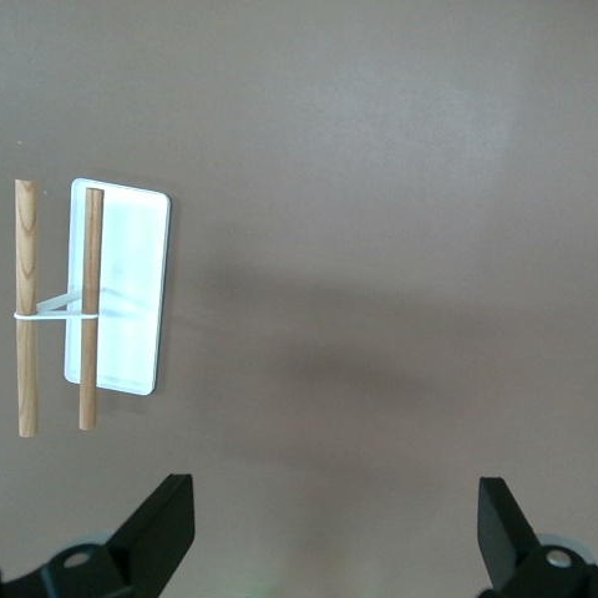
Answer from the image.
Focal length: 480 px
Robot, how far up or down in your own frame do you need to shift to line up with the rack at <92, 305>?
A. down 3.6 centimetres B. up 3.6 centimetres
B.
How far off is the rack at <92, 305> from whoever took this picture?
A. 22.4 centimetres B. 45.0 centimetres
B.
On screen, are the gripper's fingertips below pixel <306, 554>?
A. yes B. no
B.
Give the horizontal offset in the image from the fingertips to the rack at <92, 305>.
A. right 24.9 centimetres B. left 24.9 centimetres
B.
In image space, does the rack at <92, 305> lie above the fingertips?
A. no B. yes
B.
